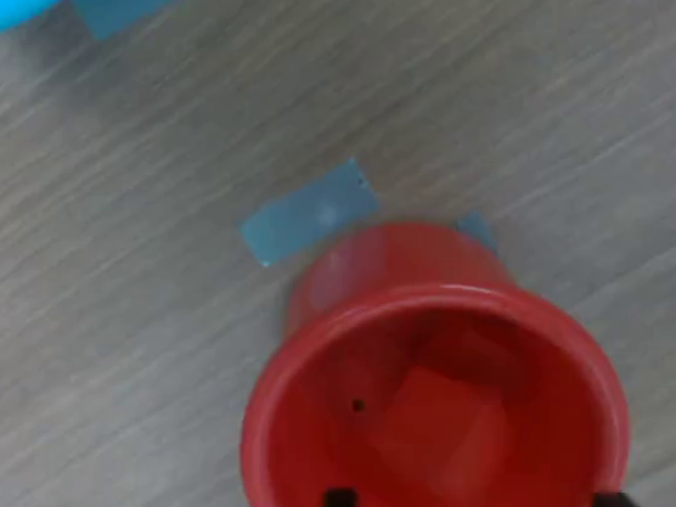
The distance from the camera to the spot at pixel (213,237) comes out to twenty-four centimetres.
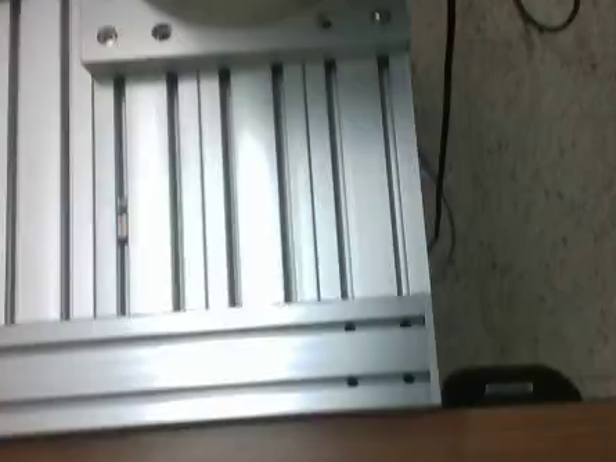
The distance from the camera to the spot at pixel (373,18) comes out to forty-seven centimetres.
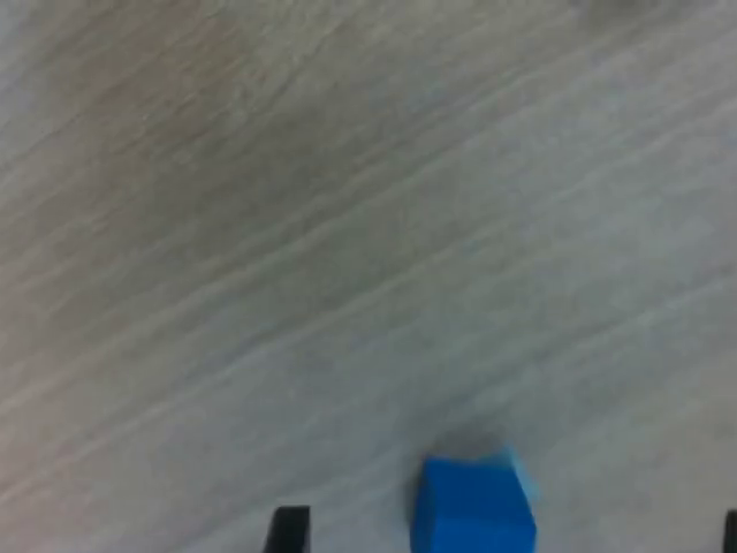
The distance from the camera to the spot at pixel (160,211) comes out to seventeen centimetres.
